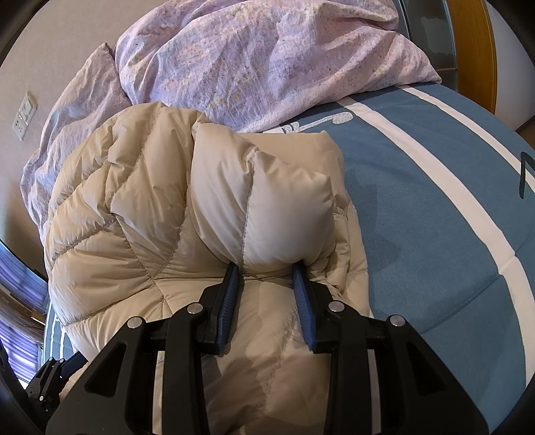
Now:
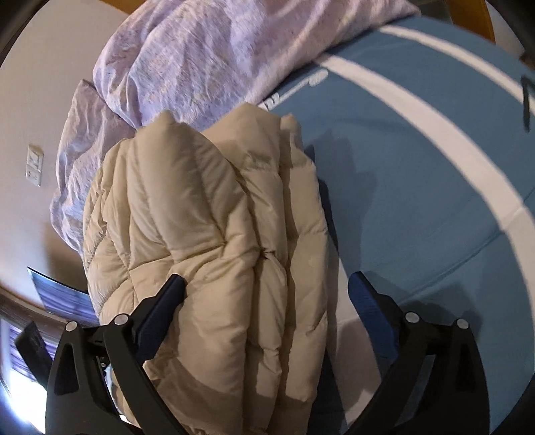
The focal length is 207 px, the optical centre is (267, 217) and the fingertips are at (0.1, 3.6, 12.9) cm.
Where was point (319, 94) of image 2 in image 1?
[343, 133]
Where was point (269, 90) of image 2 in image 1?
[289, 117]
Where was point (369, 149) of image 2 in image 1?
[393, 194]
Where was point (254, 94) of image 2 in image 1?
[274, 117]
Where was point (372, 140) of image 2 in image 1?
[396, 186]
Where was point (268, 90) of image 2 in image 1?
[289, 116]
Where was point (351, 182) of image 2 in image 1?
[378, 225]
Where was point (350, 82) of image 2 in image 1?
[376, 130]
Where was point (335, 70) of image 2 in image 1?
[360, 116]
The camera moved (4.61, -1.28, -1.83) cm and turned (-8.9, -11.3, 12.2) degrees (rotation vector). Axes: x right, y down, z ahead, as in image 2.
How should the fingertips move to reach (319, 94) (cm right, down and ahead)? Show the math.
In image 1: (343, 133)
Lens distortion: significant, but it mostly cancels in the depth
With the camera's turn undone = (343, 133) rotated by (8.9, 11.3, -12.2) degrees = (375, 60)
Shift in x = 375 − 319 = 56 px
Pixels from centre = 375 − 267 = 108 px
Depth = (focal length × move right − pixels from centre × move ahead) / shift = (207 × 4.61 − 108 × (-1.83)) / 56 = (954.27 − (-197.64)) / 56 = 1151.91 / 56 = 20.6 cm
Right of the camera ≈ 6.2 cm
Down from the camera ≈ -14.5 cm
Offset = (right, down, depth) − fingertips = (6.2, -14.5, 20.6) − (0.1, 3.6, 12.9) = (6.1, -18.1, 7.7) cm
If I closed now, would that point be between the fingertips? no
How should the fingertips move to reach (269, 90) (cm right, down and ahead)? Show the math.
In image 1: (289, 117)
Lens distortion: significant, but it mostly cancels in the depth
With the camera's turn undone = (289, 117) rotated by (8.9, 11.3, -12.2) degrees = (307, 62)
Shift in x = 307 − 269 = 38 px
Pixels from centre = 307 − 267 = 40 px
Depth = (focal length × move right − pixels from centre × move ahead) / shift = (207 × 4.61 − 40 × (-1.83)) / 38 = (954.27 − (-73.2)) / 38 = 1027.47 / 38 = 27.0 cm
Right of the camera ≈ 0.3 cm
Down from the camera ≈ -19.1 cm
Offset = (right, down, depth) − fingertips = (0.3, -19.1, 27.0) − (0.1, 3.6, 12.9) = (0.2, -22.7, 14.1) cm
If I closed now, would that point be between the fingertips? no
